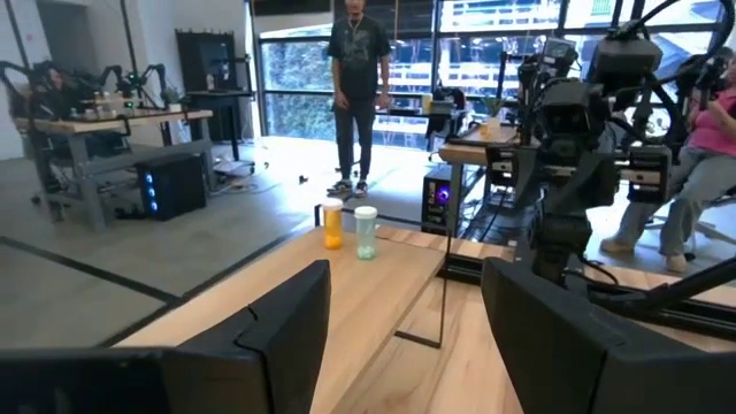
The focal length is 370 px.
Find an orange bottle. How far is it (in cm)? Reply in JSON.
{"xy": [331, 222], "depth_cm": 47.1}
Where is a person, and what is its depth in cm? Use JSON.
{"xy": [358, 69], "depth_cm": 302.9}
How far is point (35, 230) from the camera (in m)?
2.964
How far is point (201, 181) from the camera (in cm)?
339.4
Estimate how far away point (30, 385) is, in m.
0.036
